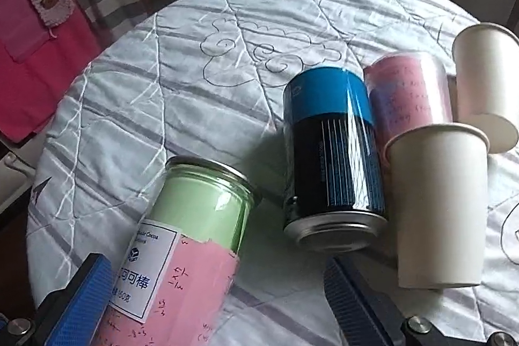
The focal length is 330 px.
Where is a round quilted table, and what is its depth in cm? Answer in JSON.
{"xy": [276, 31], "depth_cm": 32.7}
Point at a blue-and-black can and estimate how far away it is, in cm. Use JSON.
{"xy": [332, 154], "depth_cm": 17.7}
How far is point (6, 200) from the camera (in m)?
1.155
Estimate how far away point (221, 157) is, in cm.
26.6
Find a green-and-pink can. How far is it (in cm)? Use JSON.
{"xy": [179, 278], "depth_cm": 16.6}
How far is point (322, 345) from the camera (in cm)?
17.6
